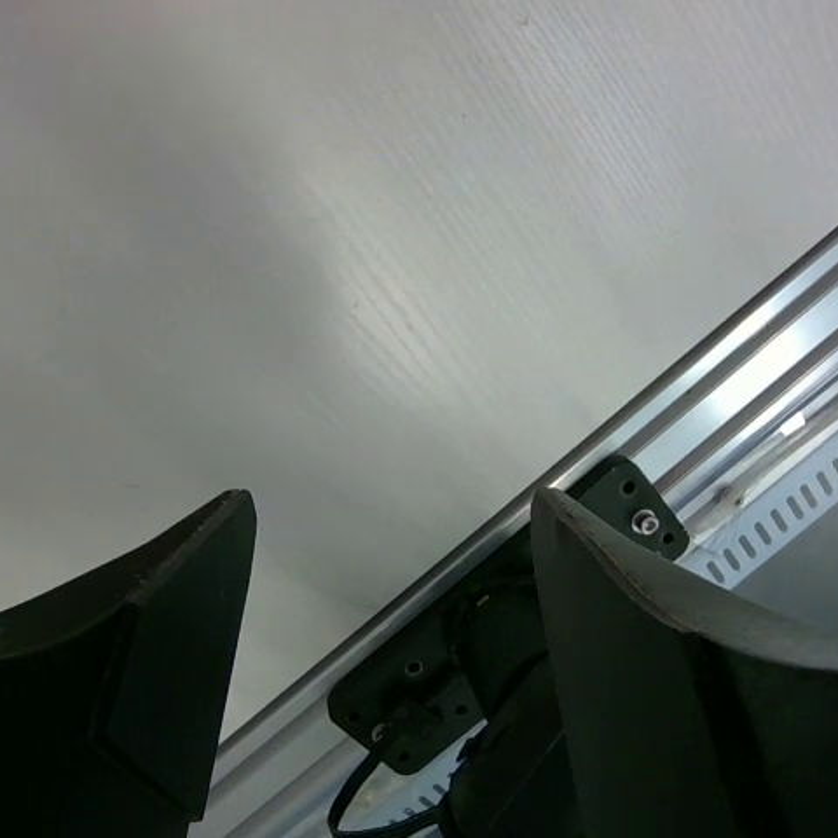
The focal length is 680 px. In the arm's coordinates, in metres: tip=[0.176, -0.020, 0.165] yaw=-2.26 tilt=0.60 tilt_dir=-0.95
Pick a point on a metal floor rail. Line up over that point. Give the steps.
Metal floor rail: at (833, 344)
Going straight down, the gripper lands at: (334, 364)
Gap right in the picture ≈ 0.255 m
Gap up in the picture ≈ -0.004 m
Picture right, in the arm's axes = (cos(yaw), sin(yaw)) = (cos(-2.26), sin(-2.26)) = (-0.636, -0.772)
Picture up, in the arm's axes = (-sin(yaw), cos(yaw)) = (0.772, -0.636)
Move = gap right × picture right + gap up × picture up = 0.255 × (-0.636, -0.772) + (-0.004) × (0.772, -0.636) = (-0.165, -0.194) m
Target = tip + move = (0.176, -0.020) + (-0.165, -0.194) = (0.011, -0.214) m
Length of the move = √((-0.165)² + (-0.194)²) = 0.255 m
Lined up already (within 0.02 m)? 0.255 ≥ 0.02, so no
